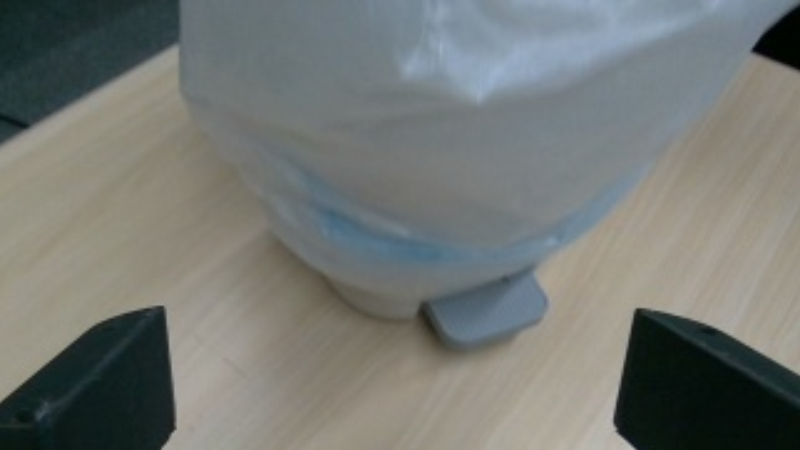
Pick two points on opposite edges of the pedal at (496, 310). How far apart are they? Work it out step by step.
Actual span ≈ 6.9 cm
Edges: (436, 330), (545, 295)
Apparent span = √((545 - 436)² + (330 - 295)²) = 114 px
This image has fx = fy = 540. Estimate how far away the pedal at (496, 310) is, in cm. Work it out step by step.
Distance from the camera = focal length × actual span / apparent span = 540 × 6.9 / 114 = 32.7 cm
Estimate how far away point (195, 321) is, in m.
0.334
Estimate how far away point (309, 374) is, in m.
0.318
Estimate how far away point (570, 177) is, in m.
0.186
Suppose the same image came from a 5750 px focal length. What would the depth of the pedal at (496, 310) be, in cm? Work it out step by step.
Distance from the camera = focal length × actual span / apparent span = 5750 × 6.9 / 114 = 348.0 cm
